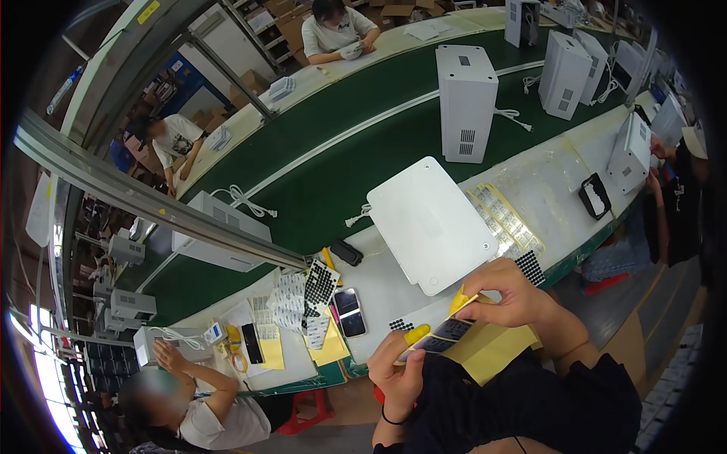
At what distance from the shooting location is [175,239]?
22.02 inches

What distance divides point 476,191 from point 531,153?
282 mm

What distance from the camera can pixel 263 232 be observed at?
2.782ft

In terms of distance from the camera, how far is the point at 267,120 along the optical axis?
1.11m

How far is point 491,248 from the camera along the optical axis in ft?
1.00

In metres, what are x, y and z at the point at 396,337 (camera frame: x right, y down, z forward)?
(0.038, 0.112, 0.233)

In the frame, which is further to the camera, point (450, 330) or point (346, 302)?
point (346, 302)

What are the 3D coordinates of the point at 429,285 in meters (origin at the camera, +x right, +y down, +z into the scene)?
(0.098, 0.073, 0.316)

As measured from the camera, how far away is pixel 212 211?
0.59m

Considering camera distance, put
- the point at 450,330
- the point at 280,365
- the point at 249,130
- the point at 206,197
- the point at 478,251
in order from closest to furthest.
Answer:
the point at 450,330 → the point at 478,251 → the point at 206,197 → the point at 280,365 → the point at 249,130

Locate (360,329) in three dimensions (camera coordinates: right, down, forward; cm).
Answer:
(-0.2, 28.4, 65.7)

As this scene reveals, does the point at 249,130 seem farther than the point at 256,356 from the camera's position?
Yes

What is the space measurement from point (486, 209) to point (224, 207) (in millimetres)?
824

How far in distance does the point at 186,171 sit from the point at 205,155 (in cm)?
23.3

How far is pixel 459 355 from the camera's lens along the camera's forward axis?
292mm

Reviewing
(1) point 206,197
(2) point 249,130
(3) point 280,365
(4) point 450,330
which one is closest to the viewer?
(4) point 450,330

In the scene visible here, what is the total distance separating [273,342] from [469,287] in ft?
2.45

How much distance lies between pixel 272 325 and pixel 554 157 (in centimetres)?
119.2

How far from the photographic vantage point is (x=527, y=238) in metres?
0.58

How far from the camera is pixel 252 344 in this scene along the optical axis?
73.5 cm

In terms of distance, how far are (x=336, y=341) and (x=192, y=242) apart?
53.4cm

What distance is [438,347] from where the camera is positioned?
8.78 inches
